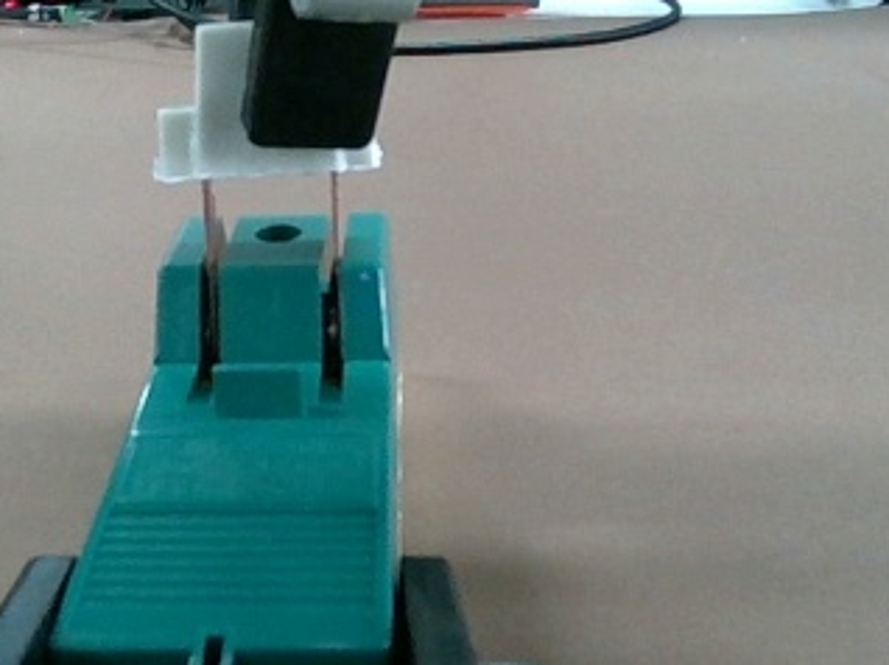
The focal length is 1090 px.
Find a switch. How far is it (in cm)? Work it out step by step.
Position in the image: (247, 509)
Endpoints: (96, 514), (398, 514)
Size in pixels = 398 − 96 = 302 px
True size ≈ 4.3 cm
Depth = focal length × true size ÷ size in pixels = 1090 × 4.3 ÷ 302 = 15.5 cm
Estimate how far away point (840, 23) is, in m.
0.562
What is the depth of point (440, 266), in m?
0.304
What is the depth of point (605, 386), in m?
0.240
